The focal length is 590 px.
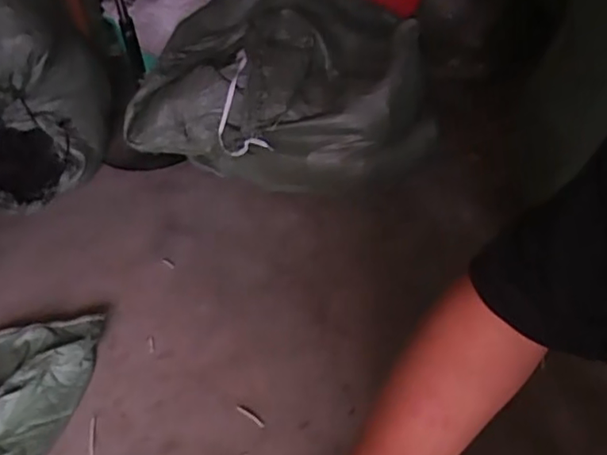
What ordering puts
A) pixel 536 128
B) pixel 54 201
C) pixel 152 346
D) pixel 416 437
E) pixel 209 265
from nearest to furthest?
pixel 416 437, pixel 536 128, pixel 152 346, pixel 209 265, pixel 54 201

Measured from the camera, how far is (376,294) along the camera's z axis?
1.36m

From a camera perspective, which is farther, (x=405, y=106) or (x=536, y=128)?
(x=405, y=106)

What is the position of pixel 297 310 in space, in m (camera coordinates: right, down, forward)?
(-0.012, 0.190, 1.353)

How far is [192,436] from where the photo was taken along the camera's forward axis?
3.569 ft

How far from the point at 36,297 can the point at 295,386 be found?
2.645ft

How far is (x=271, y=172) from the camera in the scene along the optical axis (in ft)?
5.33

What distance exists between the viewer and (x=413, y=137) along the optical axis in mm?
1487

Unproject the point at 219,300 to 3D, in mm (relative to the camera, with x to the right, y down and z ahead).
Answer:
(-201, 173, 1413)

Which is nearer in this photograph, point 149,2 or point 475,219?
point 475,219

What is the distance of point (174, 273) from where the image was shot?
5.050ft

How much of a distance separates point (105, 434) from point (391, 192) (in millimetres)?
871

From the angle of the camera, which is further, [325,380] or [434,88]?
[434,88]

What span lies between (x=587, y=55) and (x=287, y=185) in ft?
2.89

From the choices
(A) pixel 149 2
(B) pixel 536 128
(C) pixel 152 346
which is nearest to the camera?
(B) pixel 536 128

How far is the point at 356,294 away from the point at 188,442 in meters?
0.50

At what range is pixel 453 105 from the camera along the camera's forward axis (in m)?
1.61

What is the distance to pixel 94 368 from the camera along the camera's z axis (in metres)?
1.28

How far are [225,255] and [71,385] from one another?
1.608ft

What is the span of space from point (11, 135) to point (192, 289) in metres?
0.91

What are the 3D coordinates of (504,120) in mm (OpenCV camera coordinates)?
(508, -272, 1464)

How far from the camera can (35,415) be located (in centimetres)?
118.4

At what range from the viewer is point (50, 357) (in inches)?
49.59
